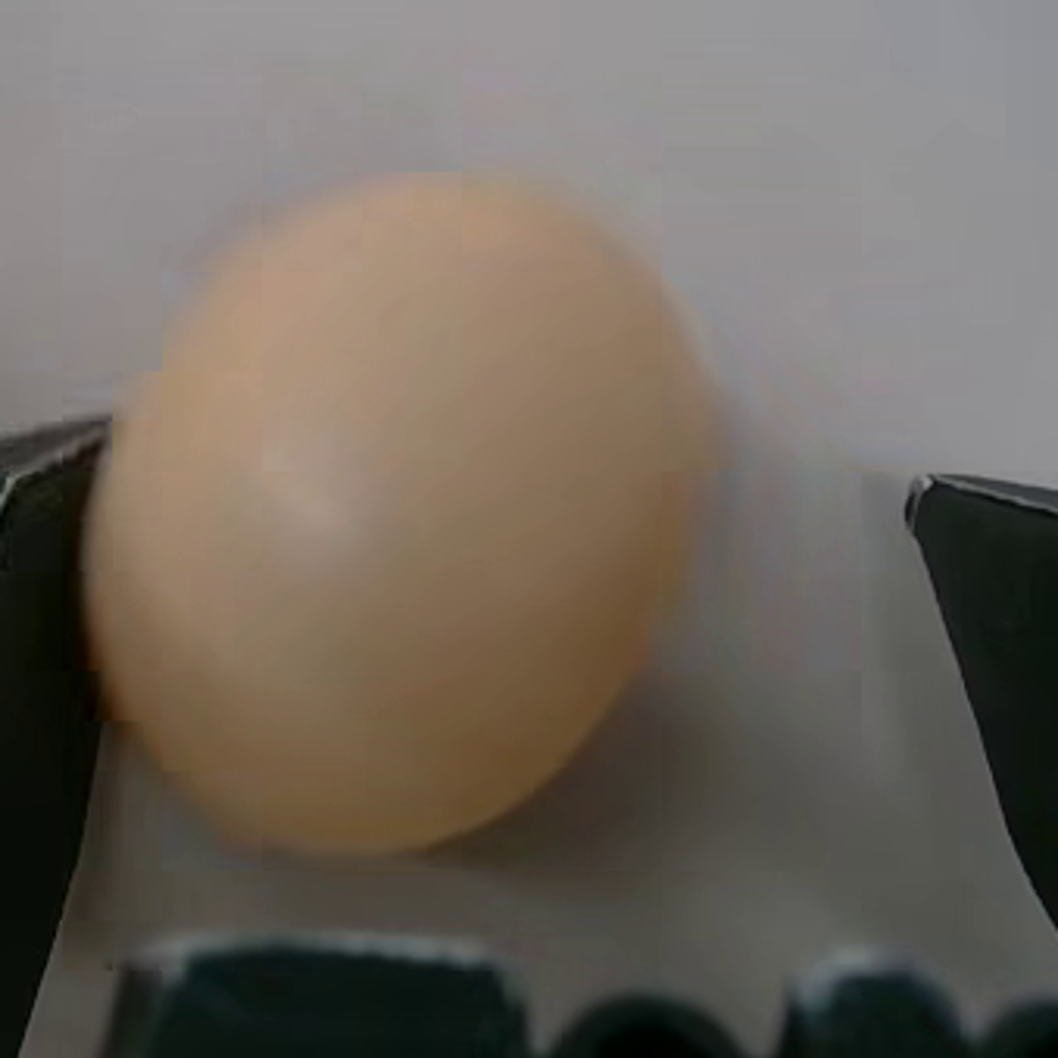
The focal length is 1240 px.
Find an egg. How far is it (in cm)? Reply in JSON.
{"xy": [394, 500], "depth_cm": 7.4}
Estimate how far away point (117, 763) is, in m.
0.091
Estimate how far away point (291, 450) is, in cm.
7.4
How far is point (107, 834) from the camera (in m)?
0.090
